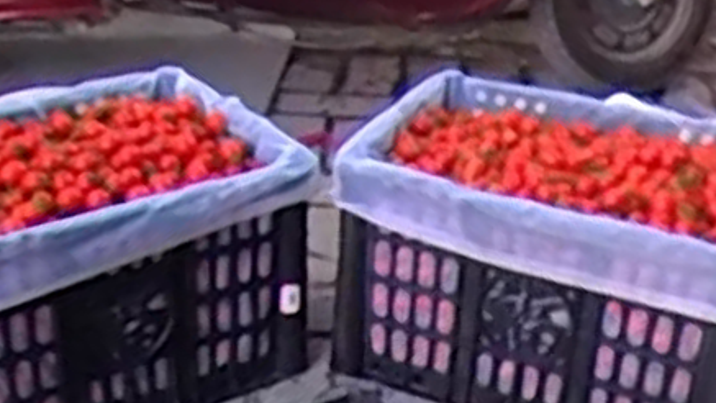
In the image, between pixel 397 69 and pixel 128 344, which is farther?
pixel 397 69

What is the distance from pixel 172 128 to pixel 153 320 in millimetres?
239

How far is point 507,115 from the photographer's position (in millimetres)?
1460

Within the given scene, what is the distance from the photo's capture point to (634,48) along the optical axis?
7.347 feet

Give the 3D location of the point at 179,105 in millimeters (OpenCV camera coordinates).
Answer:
(-216, -116, 1384)

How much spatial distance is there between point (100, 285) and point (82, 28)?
39.49 inches

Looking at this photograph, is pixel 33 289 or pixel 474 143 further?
pixel 474 143

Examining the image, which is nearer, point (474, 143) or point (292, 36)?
point (474, 143)

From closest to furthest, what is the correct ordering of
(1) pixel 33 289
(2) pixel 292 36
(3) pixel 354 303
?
(1) pixel 33 289 < (3) pixel 354 303 < (2) pixel 292 36

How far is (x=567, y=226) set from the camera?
1.204 metres

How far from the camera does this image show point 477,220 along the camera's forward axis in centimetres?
123.0

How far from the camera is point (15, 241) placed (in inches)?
42.45

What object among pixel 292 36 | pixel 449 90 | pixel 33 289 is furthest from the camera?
pixel 292 36

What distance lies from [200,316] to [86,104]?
304mm

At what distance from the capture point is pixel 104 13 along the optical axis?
2.031 m

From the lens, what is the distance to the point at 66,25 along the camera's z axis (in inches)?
79.30

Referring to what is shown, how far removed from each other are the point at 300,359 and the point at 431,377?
0.543ft

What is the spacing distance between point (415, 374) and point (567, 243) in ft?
0.876

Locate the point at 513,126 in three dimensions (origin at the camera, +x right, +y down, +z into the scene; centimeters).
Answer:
(19.0, -9.1, 141.2)

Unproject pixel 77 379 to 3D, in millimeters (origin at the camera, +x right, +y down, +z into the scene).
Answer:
(-297, 188, 1200)

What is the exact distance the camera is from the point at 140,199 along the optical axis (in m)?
1.172

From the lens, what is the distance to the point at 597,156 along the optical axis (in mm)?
1326

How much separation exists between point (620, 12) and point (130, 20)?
36.10 inches
